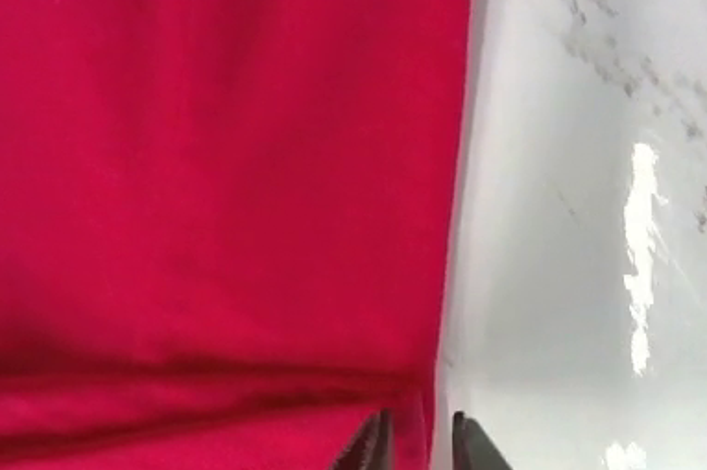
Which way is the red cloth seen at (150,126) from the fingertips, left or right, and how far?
0.053 metres left
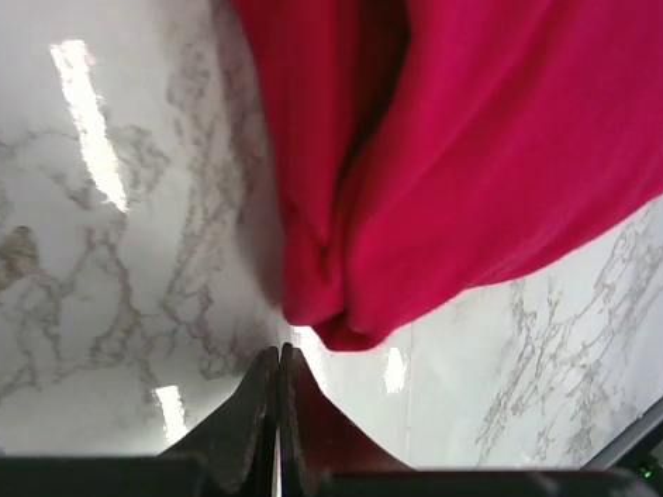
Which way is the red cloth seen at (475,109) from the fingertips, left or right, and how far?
0.038 metres right
